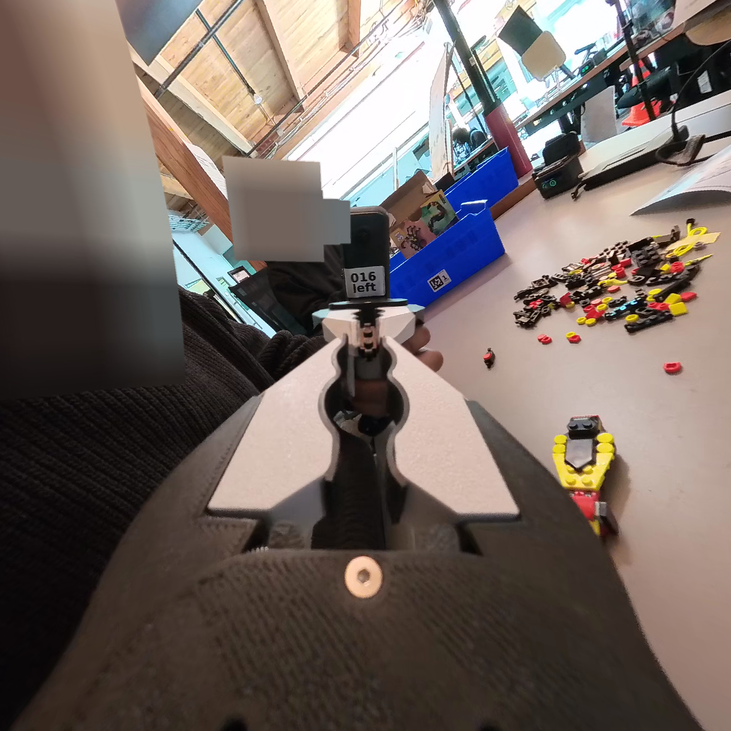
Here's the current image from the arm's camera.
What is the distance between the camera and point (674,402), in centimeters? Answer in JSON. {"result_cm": 19.0}
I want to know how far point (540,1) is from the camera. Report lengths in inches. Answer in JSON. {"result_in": 161.0}
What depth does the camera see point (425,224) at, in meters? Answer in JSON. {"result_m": 0.675}
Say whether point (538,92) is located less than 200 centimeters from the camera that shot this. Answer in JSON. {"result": false}
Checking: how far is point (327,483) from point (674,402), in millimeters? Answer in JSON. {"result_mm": 233}
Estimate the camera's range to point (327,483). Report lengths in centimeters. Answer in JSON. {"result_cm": 7.0}
